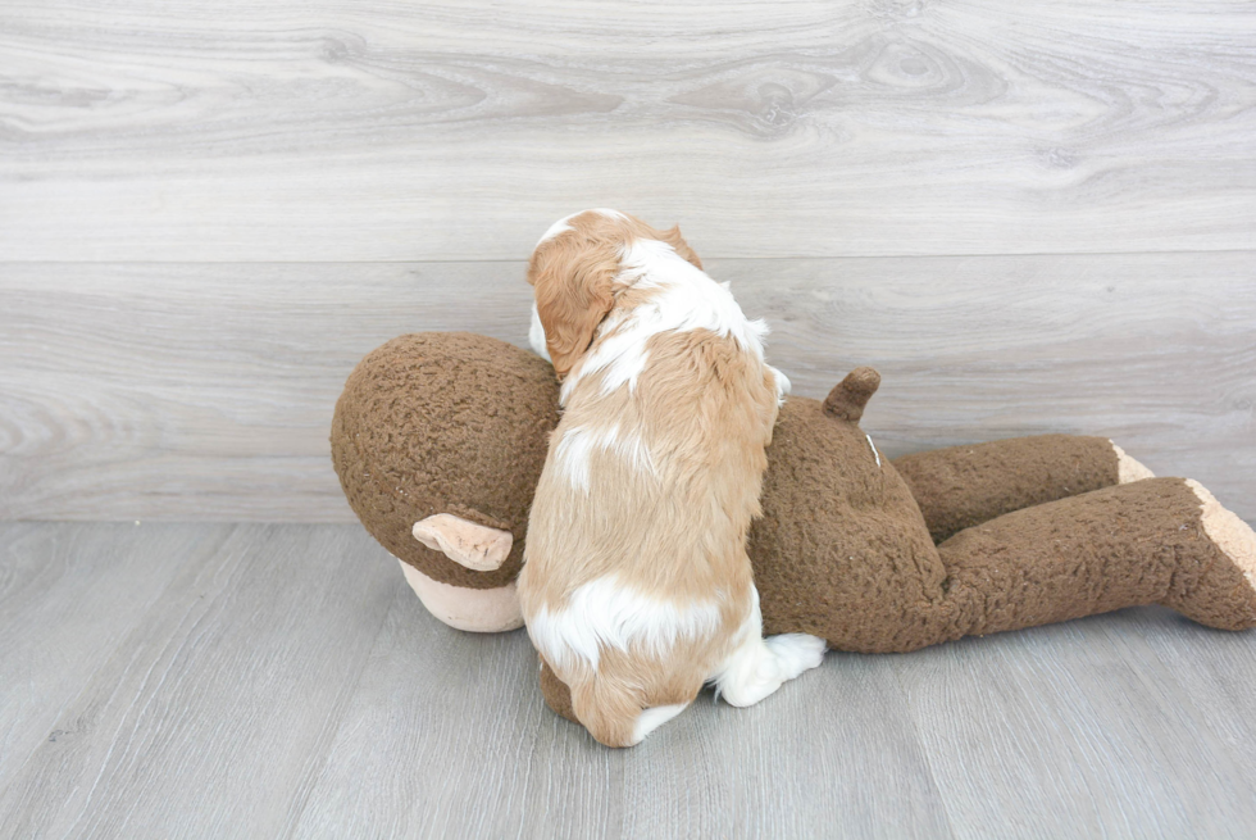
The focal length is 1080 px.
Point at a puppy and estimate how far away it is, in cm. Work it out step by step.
Position in the image: (650, 480)
Opposite edges: (631, 218), (661, 722)
Size in the image = √((661 - 631)² + (722 - 218)²) = 505 px
True size ≈ 29.0 cm
Distance from the camera = focal length × true size / size in the image = 1080 × 29.0 / 505 = 62.0 cm
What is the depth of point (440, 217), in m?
0.786
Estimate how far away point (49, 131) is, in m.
0.786
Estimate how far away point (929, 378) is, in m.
0.823
